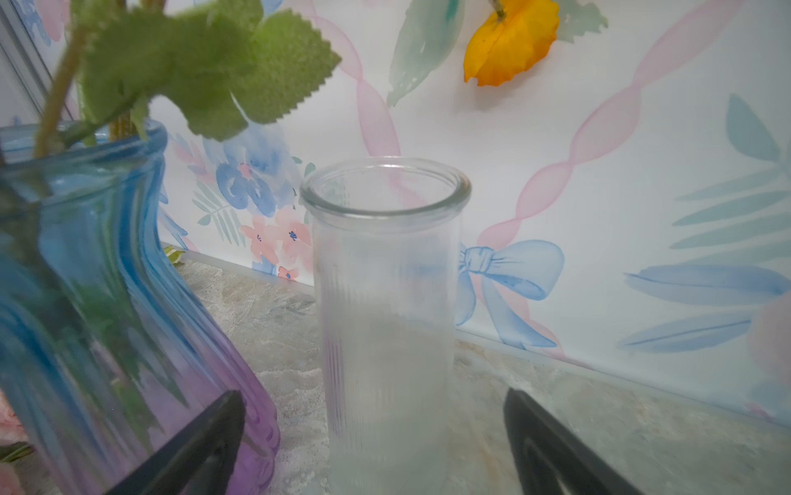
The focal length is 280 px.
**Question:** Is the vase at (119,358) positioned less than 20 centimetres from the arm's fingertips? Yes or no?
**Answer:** yes

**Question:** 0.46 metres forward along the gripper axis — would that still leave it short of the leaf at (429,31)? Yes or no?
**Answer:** no

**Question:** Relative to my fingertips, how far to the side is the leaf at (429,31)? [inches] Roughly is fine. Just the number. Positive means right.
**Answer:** +2

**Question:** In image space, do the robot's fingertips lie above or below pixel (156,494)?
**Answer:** above

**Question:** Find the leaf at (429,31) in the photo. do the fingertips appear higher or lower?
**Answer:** lower

